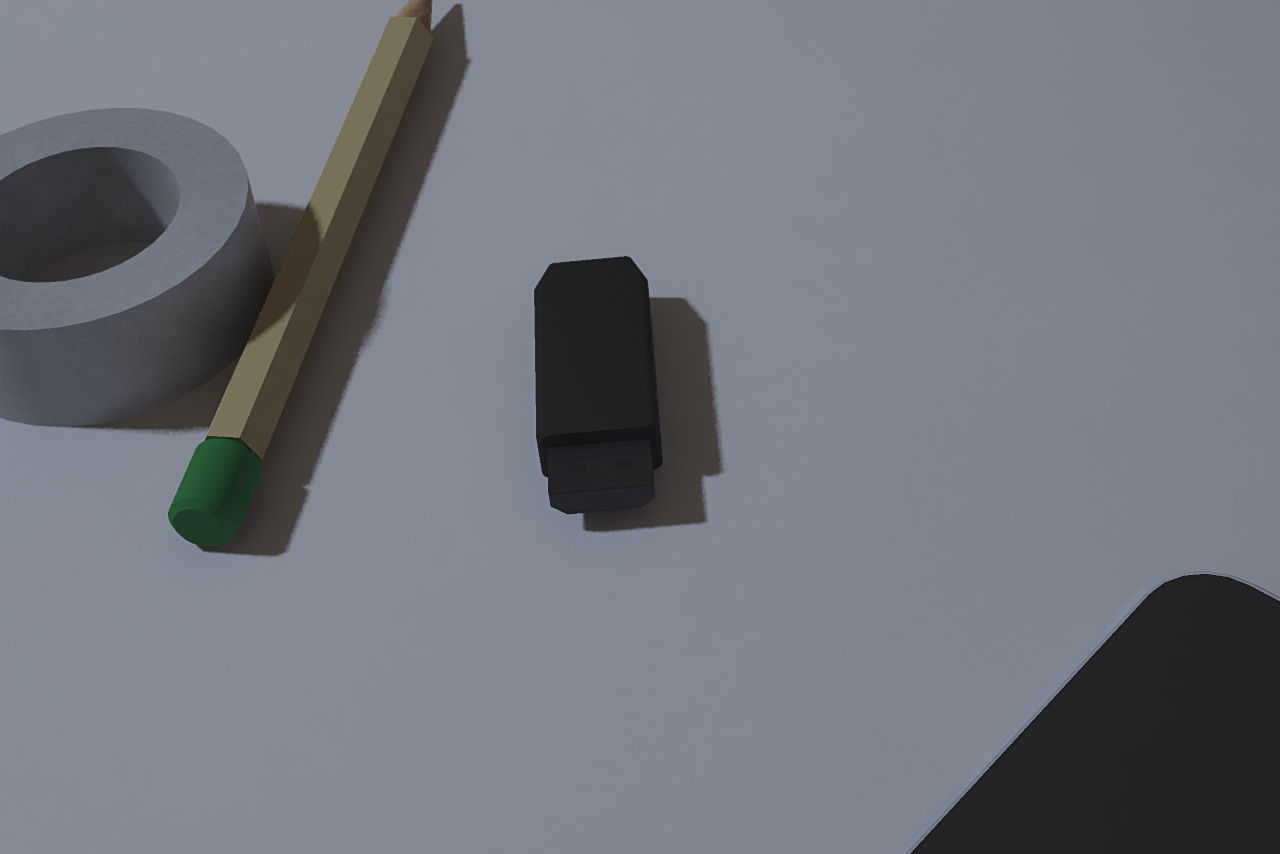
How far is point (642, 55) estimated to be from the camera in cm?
35.1

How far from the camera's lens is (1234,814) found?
0.223 metres

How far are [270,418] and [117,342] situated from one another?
25 millimetres

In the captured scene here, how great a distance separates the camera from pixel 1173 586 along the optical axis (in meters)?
0.247

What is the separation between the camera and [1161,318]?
0.293 m

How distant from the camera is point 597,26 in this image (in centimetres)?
35.8

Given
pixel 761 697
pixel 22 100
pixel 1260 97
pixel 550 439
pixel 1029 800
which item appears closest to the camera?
pixel 1029 800

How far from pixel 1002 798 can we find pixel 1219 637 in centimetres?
3.5

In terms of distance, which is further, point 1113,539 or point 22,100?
point 22,100

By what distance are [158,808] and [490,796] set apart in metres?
0.041

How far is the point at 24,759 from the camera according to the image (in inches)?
9.94

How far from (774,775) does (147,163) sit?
14.1 cm

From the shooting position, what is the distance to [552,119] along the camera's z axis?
1.114 ft

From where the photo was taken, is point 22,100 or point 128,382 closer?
point 128,382

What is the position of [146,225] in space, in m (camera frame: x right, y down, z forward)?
(-0.079, -0.032, 0.322)

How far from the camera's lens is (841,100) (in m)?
0.337

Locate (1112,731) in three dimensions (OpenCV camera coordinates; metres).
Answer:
(0.054, 0.035, 0.232)

